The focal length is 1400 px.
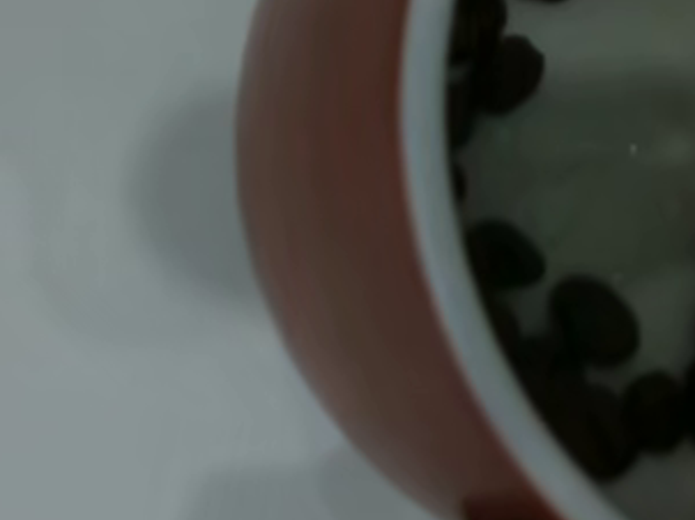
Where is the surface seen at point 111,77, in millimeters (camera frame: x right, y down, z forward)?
(-29, -23, 173)

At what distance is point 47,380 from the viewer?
174mm

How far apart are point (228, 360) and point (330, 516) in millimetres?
24

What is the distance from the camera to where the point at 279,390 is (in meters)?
0.178

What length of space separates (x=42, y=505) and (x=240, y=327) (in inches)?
1.32

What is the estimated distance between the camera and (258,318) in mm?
177

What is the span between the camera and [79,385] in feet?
0.574

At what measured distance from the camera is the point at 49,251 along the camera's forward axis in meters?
0.173

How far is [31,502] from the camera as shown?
0.175 metres

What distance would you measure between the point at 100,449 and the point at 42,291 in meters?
0.021

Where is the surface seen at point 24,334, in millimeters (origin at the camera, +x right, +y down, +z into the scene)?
(-40, 9, 174)

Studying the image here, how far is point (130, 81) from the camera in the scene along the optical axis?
0.569 ft

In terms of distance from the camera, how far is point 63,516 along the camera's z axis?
176mm

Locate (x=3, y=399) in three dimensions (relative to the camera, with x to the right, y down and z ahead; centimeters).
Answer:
(-4.3, 1.7, 17.4)

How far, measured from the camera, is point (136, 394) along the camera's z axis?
0.176 meters
